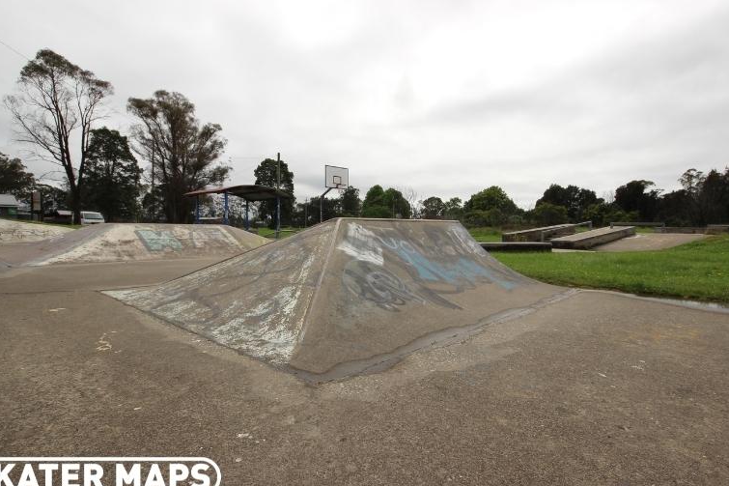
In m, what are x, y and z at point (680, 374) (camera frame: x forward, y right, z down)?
(3.14, 2.70, 1.13)

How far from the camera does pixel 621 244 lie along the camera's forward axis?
19.3m

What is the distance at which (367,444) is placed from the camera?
79.6 inches

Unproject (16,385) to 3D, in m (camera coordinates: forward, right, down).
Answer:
(2.64, -2.69, 1.10)

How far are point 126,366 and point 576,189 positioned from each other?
79.7 m

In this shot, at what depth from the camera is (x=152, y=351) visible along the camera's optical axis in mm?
3474

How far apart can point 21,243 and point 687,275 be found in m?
24.6

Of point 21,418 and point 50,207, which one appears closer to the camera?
point 21,418

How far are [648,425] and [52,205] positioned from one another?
261 ft

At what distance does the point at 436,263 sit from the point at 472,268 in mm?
1030

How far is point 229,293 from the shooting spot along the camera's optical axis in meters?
5.04

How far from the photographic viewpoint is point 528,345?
3859 mm

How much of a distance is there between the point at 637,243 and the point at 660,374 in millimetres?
19619

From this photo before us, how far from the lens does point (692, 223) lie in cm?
4062

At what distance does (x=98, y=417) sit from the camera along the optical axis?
2227 millimetres

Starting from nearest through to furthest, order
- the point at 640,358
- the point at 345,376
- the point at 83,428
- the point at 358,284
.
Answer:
1. the point at 83,428
2. the point at 345,376
3. the point at 640,358
4. the point at 358,284

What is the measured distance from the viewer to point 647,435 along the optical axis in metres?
2.21

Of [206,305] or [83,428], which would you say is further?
[206,305]

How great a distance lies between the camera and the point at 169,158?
32.5m

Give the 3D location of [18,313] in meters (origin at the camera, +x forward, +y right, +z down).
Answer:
(4.67, -4.72, 0.97)

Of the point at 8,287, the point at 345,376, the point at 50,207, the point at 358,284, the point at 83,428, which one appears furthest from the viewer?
the point at 50,207

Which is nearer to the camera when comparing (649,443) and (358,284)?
(649,443)

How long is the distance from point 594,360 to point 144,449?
12.2ft
